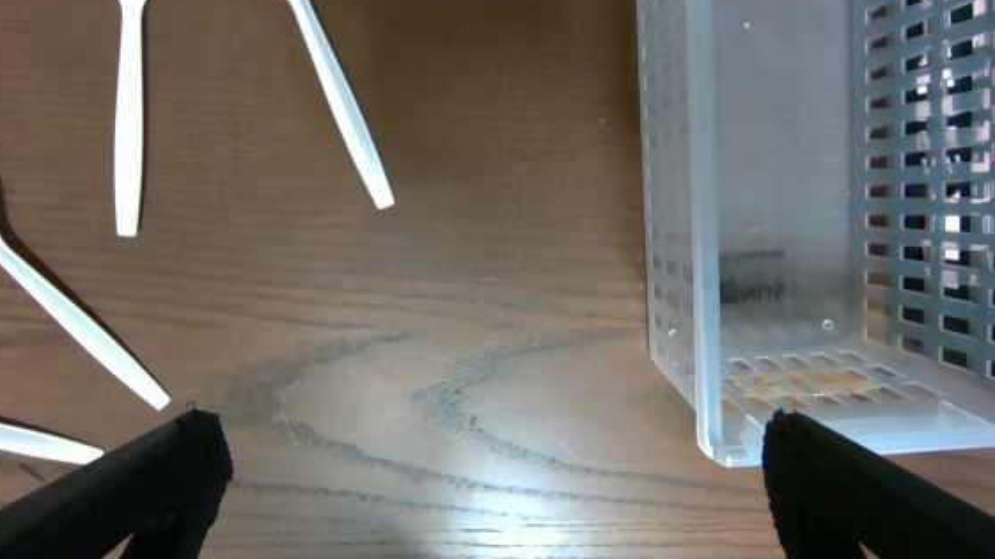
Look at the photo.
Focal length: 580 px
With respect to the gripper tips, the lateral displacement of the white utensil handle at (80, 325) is 188 millimetres left.
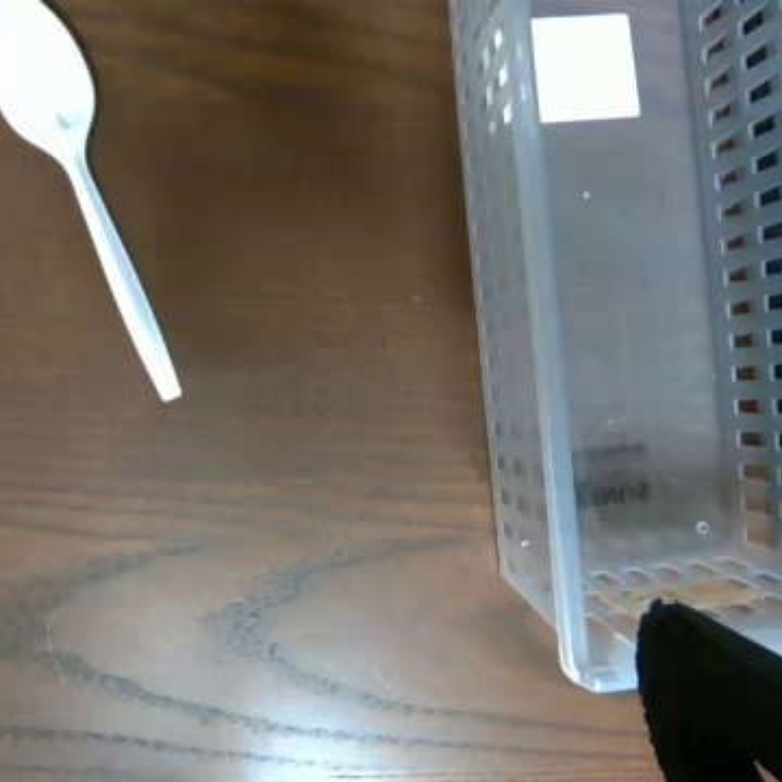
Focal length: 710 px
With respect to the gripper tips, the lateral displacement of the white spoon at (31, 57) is 108 millimetres left.
